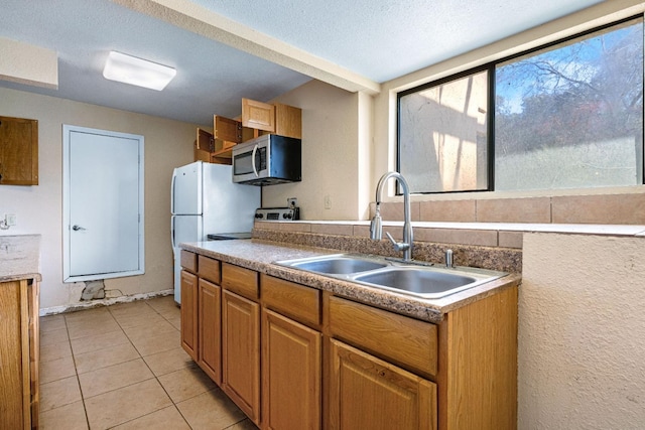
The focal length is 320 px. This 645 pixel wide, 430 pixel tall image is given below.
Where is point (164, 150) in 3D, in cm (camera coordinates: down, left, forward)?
(-84, 204, 414)

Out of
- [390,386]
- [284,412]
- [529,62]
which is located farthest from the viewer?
[529,62]

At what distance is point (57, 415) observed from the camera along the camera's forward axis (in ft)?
5.74

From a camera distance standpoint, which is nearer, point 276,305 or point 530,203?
point 276,305

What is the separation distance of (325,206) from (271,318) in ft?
5.11

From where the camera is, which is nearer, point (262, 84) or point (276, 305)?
point (276, 305)

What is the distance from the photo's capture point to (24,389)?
4.72 feet

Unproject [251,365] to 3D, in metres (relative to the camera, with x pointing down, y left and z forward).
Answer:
(0.72, 0.34, 1.54)

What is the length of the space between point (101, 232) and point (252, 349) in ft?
10.4

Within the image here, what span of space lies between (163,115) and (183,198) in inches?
49.3

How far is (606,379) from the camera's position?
0.96 meters

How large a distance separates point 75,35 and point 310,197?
2.06m

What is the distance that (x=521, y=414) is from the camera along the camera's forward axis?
3.72 ft

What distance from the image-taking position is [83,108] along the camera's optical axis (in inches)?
140

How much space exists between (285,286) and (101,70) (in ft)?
8.79

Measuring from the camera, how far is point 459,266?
132 cm

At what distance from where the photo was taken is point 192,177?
131 inches

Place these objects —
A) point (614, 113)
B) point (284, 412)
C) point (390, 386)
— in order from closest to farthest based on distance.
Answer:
point (390, 386) < point (284, 412) < point (614, 113)

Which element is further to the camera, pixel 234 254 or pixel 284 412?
pixel 234 254

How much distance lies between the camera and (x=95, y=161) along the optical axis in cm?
367

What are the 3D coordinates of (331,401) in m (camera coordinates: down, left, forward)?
(0.66, -0.03, 1.13)

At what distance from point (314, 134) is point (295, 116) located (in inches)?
11.6

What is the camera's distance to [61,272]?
348 centimetres
